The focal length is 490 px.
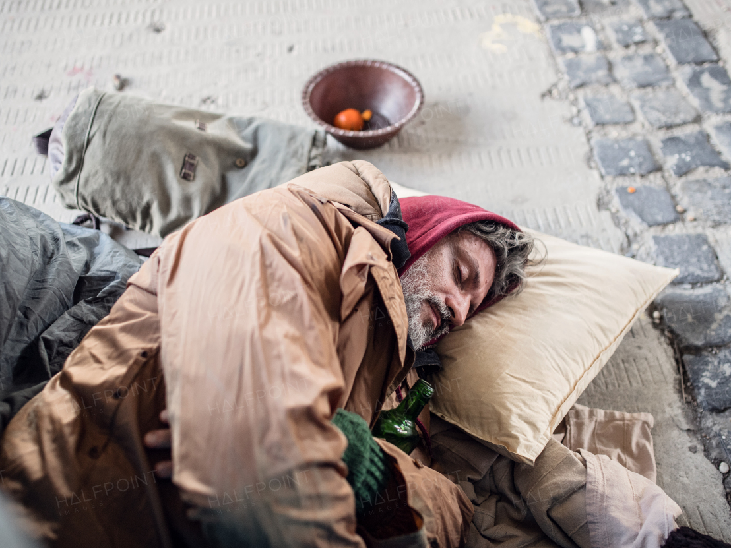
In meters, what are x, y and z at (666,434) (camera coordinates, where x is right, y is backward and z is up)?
(1.06, -1.76, -0.57)

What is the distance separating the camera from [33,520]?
943 millimetres

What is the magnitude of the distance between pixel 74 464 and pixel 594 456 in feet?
4.37

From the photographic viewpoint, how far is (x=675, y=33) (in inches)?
113

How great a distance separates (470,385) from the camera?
4.95 ft

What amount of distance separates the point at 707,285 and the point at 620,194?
55cm

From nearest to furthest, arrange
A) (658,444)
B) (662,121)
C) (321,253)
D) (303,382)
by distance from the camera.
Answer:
(303,382)
(321,253)
(658,444)
(662,121)

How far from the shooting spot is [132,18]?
305 cm

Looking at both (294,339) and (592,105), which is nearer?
(294,339)

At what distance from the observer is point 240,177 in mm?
2103

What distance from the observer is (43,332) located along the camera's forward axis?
1.29 m

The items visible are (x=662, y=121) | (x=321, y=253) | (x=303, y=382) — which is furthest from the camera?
(x=662, y=121)

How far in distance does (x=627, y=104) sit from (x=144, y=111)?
7.84ft

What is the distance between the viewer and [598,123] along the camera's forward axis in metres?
2.58

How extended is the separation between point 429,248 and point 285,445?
0.81 m

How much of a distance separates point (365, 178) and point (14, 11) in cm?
295

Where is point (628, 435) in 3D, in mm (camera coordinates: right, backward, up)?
(877, -1660, -540)

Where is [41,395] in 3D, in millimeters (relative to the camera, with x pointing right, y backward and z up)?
(-710, -1060, -267)

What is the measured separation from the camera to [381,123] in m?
2.62

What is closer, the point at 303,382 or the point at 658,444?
the point at 303,382

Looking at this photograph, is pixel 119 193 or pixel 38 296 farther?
pixel 119 193

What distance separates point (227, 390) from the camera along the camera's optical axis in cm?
97

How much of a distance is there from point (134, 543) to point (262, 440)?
0.40 m
